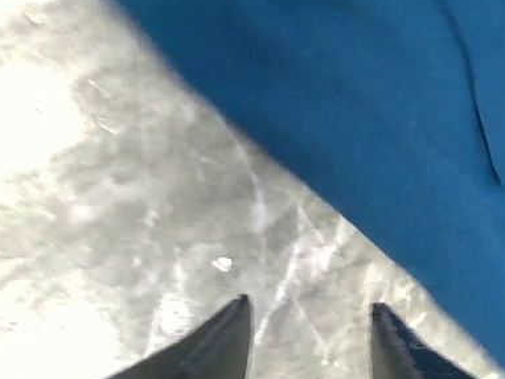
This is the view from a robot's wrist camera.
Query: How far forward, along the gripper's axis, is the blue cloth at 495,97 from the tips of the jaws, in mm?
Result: 136 mm
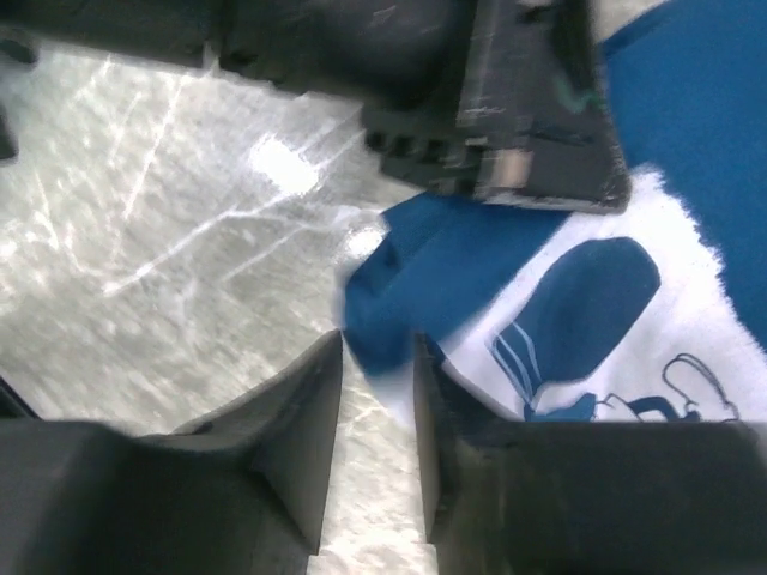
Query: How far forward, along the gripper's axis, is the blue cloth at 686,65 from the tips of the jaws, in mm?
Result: 89 mm
